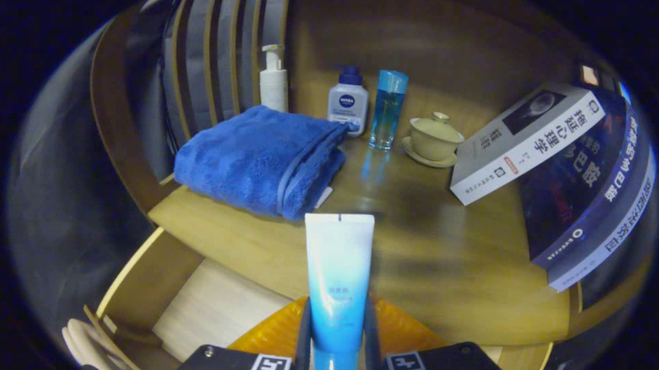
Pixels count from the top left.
Check: the white-and-blue plastic tube @ x=339, y=281 nearer than 300 mm to camera? Reply YES or NO.
=> YES.
In the actual world, the white-and-blue plastic tube @ x=339, y=281 is how far from the folded blue towel @ x=262, y=158? I need it in millimetres.
=> 134
Looking at this photo, what's the depth of the wooden worktop @ x=442, y=247? I need it in millimetres.
=> 183
I'm wondering how far the wooden worktop @ x=442, y=247 is from point x=474, y=205. I need it in millimetres.
=> 100
